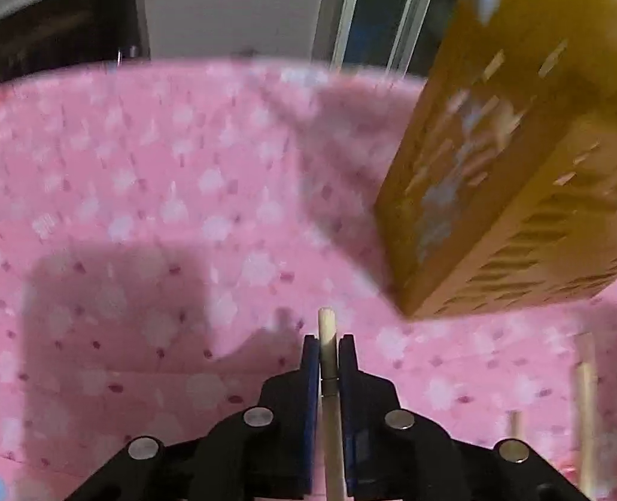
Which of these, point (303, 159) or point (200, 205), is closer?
point (200, 205)

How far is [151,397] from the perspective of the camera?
0.139 metres

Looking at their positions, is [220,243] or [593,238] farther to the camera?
[220,243]

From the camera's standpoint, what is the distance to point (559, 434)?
14.7cm

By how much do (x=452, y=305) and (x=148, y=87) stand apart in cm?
25.4

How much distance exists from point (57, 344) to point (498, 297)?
216 millimetres

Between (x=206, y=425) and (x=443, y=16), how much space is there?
4.345 ft

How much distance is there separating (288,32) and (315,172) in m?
0.994

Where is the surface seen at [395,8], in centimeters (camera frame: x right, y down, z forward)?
(28.5, -83.3, 104.6)

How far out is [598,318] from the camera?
18.9 cm

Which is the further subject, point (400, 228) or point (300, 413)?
point (400, 228)

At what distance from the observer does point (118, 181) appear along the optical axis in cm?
19.5

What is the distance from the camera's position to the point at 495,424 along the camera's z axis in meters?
0.149

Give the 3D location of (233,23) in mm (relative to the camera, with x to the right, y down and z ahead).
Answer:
(-210, -614, 855)

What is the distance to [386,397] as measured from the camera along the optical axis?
3.26 inches

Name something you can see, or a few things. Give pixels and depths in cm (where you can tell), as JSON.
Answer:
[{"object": "wooden chopstick", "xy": [336, 474]}, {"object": "pink floral tablecloth", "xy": [119, 210], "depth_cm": 18.5}, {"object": "yellow perforated utensil holder", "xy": [544, 163], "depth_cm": 8.3}]

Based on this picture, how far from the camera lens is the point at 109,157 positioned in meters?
0.204

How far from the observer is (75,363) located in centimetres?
13.9
